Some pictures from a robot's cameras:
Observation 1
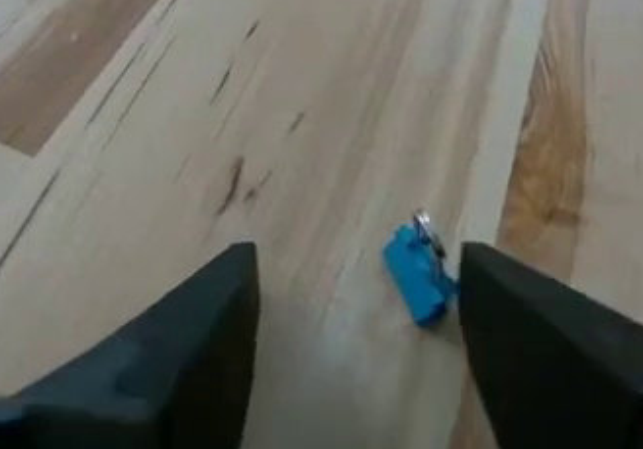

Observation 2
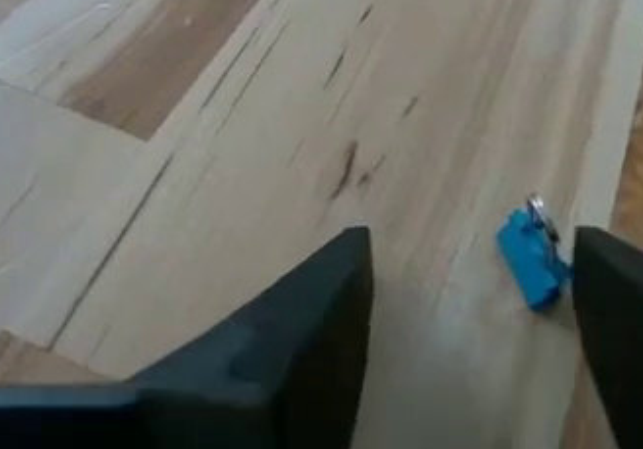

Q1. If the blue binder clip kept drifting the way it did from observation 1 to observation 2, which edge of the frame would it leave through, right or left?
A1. Right

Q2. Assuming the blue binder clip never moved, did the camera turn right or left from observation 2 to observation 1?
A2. Right

